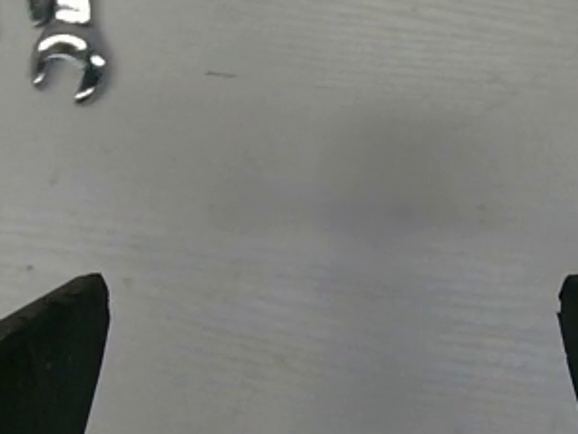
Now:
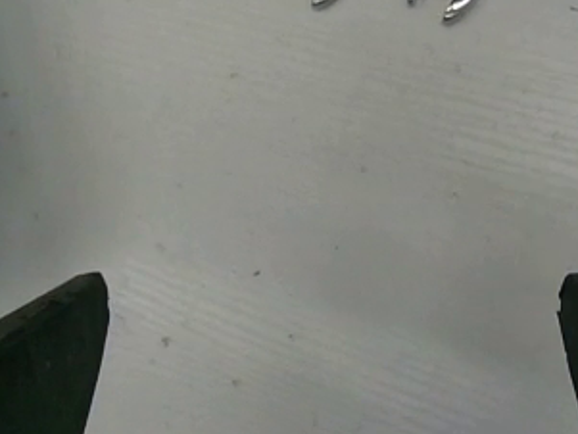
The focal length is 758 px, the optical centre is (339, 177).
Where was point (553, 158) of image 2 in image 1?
[215, 229]
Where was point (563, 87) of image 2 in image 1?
[212, 156]
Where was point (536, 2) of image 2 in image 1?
[170, 71]
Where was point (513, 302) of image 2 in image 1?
[203, 374]
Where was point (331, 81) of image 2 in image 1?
out of view
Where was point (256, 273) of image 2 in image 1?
out of view
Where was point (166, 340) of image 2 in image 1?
out of view
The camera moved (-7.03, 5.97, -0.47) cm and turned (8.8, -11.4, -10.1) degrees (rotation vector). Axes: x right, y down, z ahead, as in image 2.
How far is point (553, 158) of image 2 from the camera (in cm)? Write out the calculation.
Match in image 1: (215, 229)
Lens distortion: small
Without the rotation = (215, 229) rotated by (-8.8, 11.4, 10.1) degrees = (348, 337)
Shift in x = 348 - 553 = -205 px
Pixels from centre = 348 - 339 = 9 px
Depth = (focal length × move right - pixels from centre × move ahead) / shift = (758 × (-7.03) - 9 × (-0.47)) / (-205) = (-5328.74 - (-4.23)) / (-205) = -5324.51 / (-205) = 26.0 cm
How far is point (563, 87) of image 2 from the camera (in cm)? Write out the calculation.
Match in image 1: (212, 156)
Lens distortion: small
Without the rotation = (212, 156) rotated by (-8.8, 11.4, 10.1) degrees = (359, 264)
Shift in x = 359 - 563 = -204 px
Pixels from centre = 359 - 339 = 20 px
Depth = (focal length × move right - pixels from centre × move ahead) / shift = (758 × (-7.03) - 20 × (-0.47)) / (-204) = (-5328.74 - (-9.4)) / (-204) = -5319.34 / (-204) = 26.1 cm
